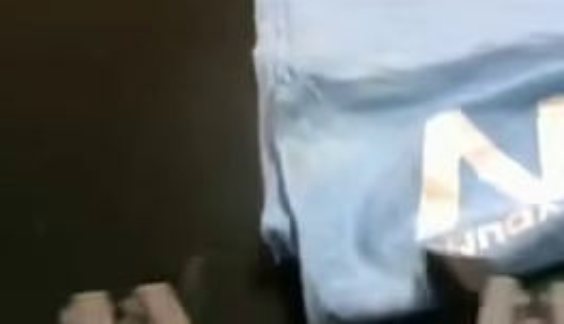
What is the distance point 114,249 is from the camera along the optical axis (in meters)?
0.300

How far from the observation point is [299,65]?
31.4 cm

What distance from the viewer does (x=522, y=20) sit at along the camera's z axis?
12.04 inches

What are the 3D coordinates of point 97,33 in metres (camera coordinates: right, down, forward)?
(-0.114, -0.079, 0.431)

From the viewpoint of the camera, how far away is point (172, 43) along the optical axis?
404 millimetres

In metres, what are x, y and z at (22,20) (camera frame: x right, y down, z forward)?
(-0.173, -0.094, 0.465)

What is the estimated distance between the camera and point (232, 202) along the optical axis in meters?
0.303

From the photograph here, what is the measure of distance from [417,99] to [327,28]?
2.76 inches

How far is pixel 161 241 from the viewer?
29.7 cm

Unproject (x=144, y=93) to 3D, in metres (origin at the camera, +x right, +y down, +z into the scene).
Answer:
(-0.073, -0.037, 0.375)

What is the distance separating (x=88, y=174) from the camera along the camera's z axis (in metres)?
0.338

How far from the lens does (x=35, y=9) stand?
0.474 m

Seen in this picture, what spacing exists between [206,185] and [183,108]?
0.060 meters

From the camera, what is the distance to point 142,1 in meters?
0.447
